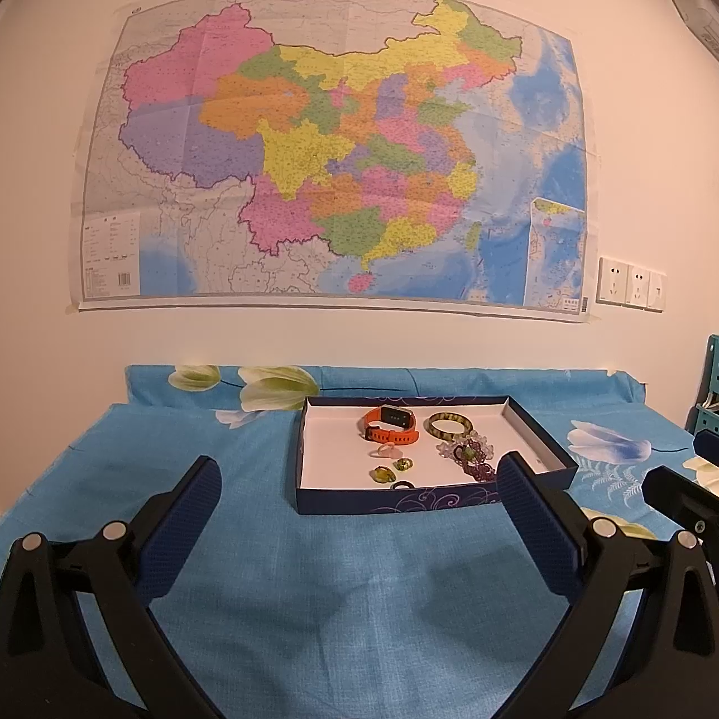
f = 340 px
Estimate the camera's range to the large map.
Answer: The depth at the large map is 427 mm.
Give your best guess for how wide the orange smartwatch is.
Answer: Edge to edge, the orange smartwatch spans 68 mm.
i need the depth for the dark blue shallow box
Answer: The dark blue shallow box appears at a camera distance of 369 mm.
Give me the depth of the orange smartwatch.
Answer: The orange smartwatch has a depth from the camera of 444 mm.
